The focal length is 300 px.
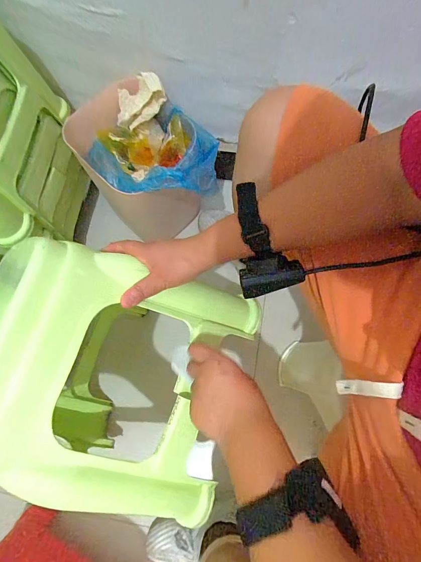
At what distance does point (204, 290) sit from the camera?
1.461 ft

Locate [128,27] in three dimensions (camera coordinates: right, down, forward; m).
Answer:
(-0.133, -0.411, 0.494)

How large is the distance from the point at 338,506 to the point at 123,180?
1.783 feet

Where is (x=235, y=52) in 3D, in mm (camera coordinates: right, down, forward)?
(41, -371, 494)

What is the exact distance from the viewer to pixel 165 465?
37.0cm

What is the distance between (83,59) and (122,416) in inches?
28.58

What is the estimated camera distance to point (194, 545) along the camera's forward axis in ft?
1.684

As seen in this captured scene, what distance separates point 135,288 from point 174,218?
0.448 meters

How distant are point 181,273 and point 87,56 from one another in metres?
0.512

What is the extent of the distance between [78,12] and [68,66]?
0.406ft

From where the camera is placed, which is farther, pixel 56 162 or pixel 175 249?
pixel 56 162

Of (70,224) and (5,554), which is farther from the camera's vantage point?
(70,224)

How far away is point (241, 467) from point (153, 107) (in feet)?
1.950

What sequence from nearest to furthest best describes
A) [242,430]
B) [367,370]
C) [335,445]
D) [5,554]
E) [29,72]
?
1. [242,430]
2. [367,370]
3. [335,445]
4. [5,554]
5. [29,72]

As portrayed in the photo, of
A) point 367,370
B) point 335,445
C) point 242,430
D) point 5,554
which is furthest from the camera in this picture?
point 5,554

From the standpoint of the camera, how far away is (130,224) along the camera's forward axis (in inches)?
30.01

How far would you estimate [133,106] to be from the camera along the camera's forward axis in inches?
23.27

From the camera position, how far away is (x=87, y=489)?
0.327 meters

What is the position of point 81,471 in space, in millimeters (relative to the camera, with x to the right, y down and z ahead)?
(-136, 202, 322)

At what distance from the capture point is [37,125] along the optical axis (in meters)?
0.573

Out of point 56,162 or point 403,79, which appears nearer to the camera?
point 403,79

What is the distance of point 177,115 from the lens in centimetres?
54.7

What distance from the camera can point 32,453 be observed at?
0.303 meters
